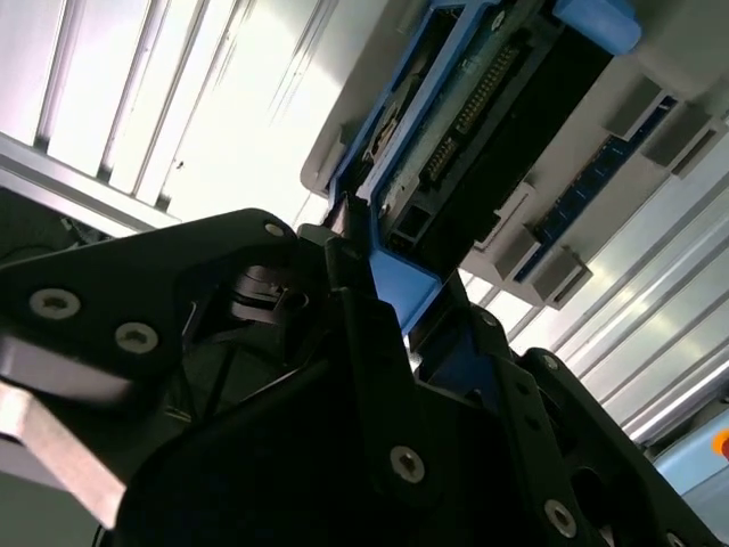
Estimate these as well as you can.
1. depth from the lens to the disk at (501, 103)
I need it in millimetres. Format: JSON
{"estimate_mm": 106}
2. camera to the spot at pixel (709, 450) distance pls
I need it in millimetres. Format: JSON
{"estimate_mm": 385}
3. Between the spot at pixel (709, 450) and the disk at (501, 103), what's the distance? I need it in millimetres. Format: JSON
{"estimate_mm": 432}
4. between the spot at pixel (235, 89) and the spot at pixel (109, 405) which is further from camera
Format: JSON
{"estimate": "spot at pixel (235, 89)"}
